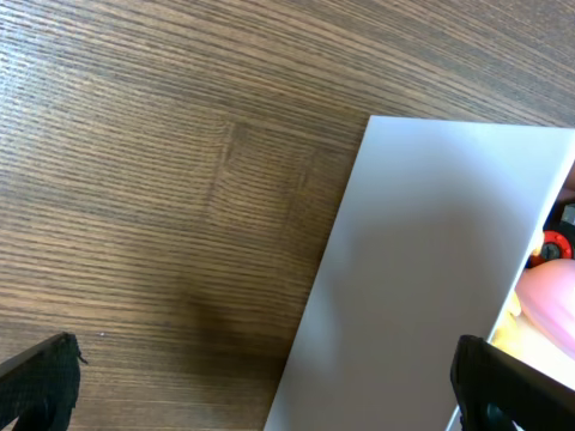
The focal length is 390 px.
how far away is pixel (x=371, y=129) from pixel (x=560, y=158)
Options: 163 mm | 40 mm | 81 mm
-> 81 mm
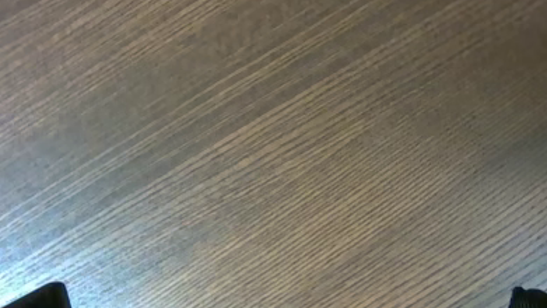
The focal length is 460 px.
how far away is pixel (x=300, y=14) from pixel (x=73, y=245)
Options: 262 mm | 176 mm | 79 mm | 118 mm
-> 176 mm
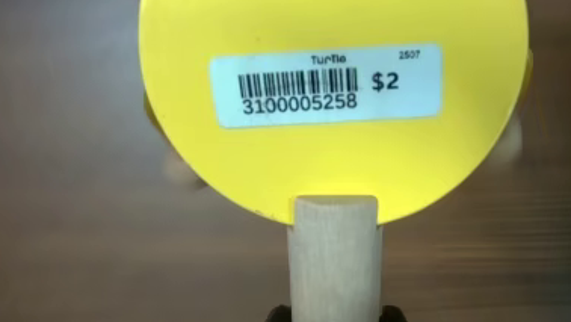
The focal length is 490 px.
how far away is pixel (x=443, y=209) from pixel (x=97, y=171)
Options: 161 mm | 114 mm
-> 161 mm
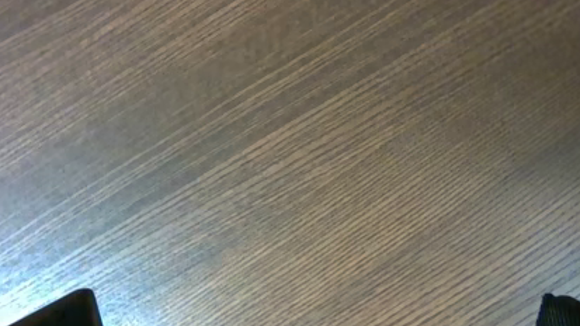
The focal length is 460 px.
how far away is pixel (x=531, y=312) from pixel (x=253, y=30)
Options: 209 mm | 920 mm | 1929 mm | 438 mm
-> 209 mm
